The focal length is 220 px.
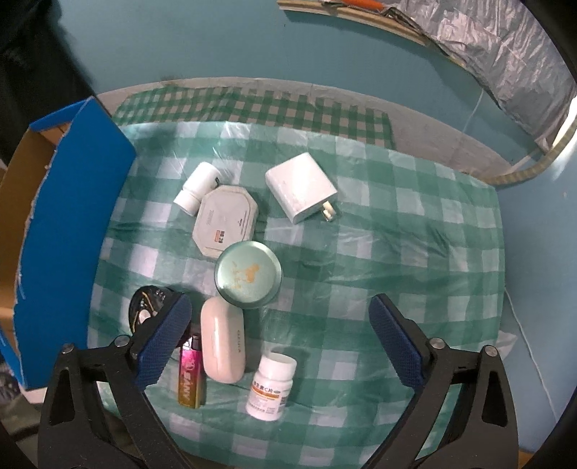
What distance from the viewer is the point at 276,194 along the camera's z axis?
202mm

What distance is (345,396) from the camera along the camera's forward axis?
0.537 feet

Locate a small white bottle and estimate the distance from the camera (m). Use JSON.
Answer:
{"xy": [197, 185], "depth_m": 0.198}

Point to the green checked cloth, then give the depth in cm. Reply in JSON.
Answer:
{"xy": [415, 252], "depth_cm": 20.2}

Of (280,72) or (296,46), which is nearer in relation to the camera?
(296,46)

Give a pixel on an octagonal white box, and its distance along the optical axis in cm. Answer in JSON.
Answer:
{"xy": [225, 220], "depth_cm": 19.1}

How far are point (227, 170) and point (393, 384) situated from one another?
285mm

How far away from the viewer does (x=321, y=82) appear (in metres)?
0.63

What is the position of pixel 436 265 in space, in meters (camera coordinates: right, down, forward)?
(0.170, 0.035, 0.197)

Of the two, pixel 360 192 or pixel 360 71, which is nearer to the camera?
pixel 360 192

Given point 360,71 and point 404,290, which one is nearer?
point 404,290

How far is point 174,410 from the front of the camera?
0.512 ft

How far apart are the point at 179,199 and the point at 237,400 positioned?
200 mm

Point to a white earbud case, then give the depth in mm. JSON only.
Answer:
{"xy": [224, 344], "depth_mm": 148}

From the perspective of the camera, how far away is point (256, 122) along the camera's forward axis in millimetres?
659

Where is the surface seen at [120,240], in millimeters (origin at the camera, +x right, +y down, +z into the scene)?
(-180, 8, 207)

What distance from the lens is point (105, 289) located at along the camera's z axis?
0.19 meters

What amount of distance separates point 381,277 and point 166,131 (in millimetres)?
308

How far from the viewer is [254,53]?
1.822 ft

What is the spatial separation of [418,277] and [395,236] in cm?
5.0

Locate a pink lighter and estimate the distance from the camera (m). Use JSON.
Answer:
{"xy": [190, 373], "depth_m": 0.161}

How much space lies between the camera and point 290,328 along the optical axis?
7.28 inches

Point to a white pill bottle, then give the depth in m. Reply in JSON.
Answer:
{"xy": [271, 382], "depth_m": 0.144}
